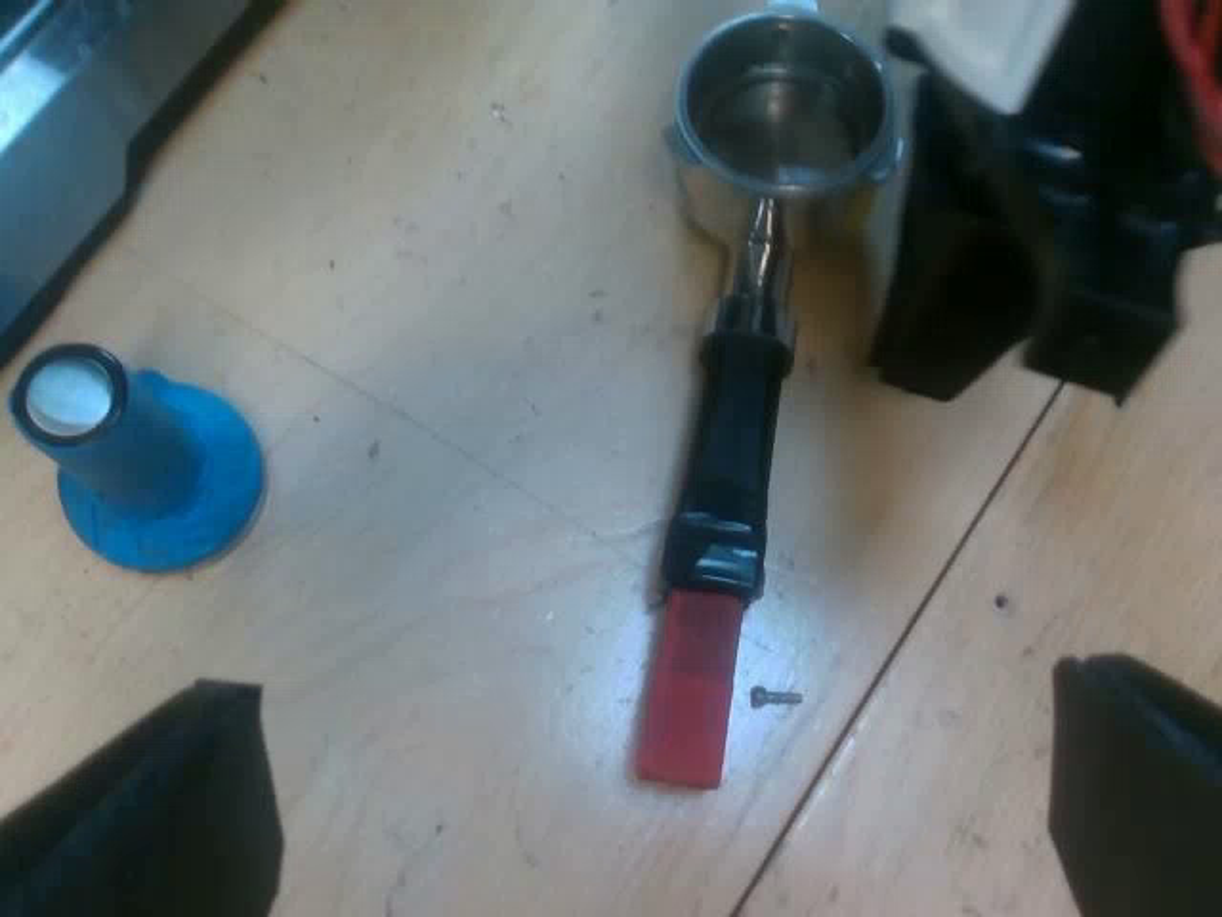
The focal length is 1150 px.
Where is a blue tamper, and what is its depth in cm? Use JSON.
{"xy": [149, 469], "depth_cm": 27.0}
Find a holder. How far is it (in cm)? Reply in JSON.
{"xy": [737, 411], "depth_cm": 30.7}
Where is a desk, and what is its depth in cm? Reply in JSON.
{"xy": [440, 325], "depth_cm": 33.0}
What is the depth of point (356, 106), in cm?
34.6
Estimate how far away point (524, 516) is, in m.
0.32
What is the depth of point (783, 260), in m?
0.32
